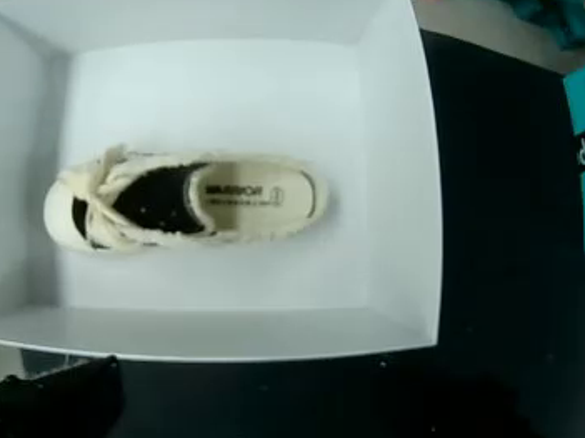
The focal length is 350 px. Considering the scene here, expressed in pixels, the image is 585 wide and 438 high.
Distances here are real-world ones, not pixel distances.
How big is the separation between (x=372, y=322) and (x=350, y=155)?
0.171 m

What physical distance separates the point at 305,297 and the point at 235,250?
84 millimetres

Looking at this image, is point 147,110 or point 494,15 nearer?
point 147,110

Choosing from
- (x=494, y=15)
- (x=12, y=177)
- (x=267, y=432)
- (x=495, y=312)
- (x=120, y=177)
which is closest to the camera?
(x=120, y=177)

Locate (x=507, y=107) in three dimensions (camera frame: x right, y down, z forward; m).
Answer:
(0.296, -0.155, 0.400)

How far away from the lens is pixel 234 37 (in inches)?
13.76

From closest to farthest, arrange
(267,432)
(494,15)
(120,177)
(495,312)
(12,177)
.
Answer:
(120,177), (12,177), (267,432), (495,312), (494,15)

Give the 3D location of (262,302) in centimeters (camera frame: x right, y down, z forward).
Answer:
(-2.9, 8.2, 33.9)

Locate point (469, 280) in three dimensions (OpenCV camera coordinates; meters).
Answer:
(0.210, 0.068, 0.374)

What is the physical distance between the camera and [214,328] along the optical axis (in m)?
0.268

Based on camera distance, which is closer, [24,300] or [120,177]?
[120,177]

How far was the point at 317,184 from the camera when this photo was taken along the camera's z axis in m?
0.318

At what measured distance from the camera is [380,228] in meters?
0.324

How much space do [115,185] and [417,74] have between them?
245 mm

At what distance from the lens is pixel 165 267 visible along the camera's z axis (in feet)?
1.073

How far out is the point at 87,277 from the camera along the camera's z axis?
314 mm

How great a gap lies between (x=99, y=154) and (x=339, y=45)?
0.290 m

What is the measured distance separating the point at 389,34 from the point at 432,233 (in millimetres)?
181

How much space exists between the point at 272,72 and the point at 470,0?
65.96 inches

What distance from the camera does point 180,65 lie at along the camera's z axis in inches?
13.44

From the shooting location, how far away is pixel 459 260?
0.373 m

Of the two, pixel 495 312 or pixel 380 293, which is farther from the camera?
pixel 495 312

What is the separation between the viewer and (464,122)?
38.6cm
